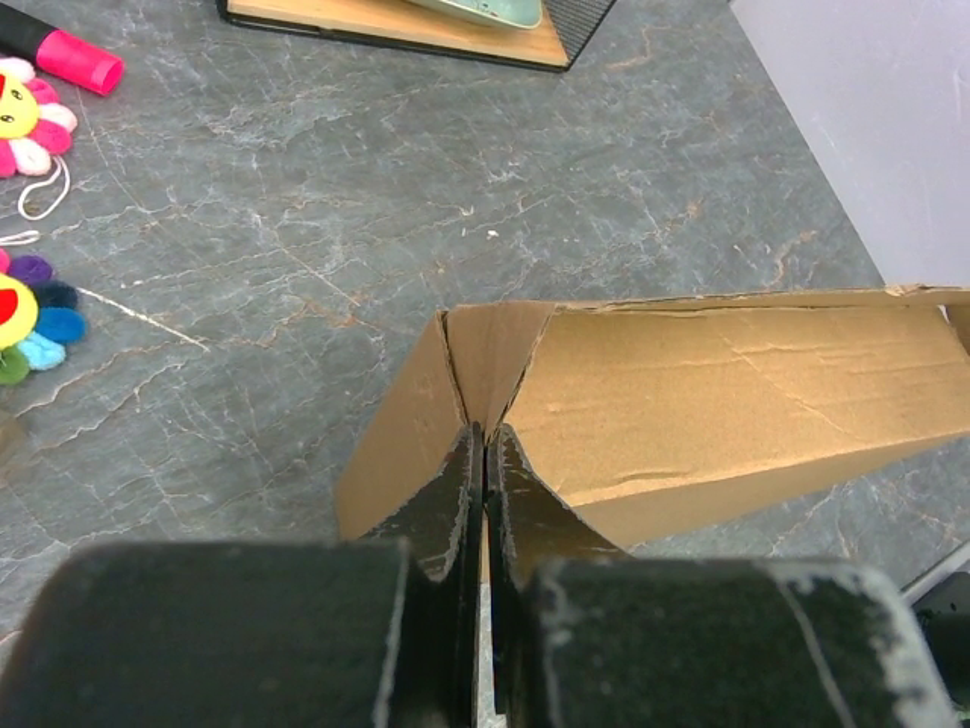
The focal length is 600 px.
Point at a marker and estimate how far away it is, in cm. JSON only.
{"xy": [52, 49], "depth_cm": 31.8}
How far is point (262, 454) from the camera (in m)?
0.302
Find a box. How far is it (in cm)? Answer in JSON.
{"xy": [672, 416], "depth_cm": 18.8}
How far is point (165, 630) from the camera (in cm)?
3.1
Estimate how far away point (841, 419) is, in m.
0.220
